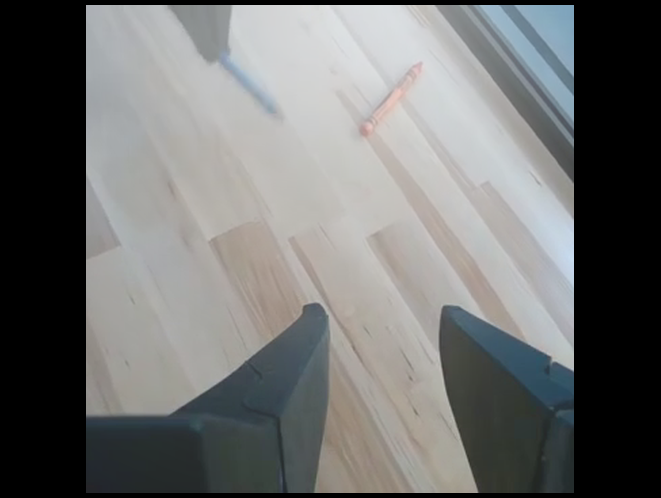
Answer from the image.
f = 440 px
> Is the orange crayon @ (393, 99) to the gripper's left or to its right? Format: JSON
{"value": "right"}
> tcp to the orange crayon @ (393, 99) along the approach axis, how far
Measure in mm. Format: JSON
{"value_mm": 258}
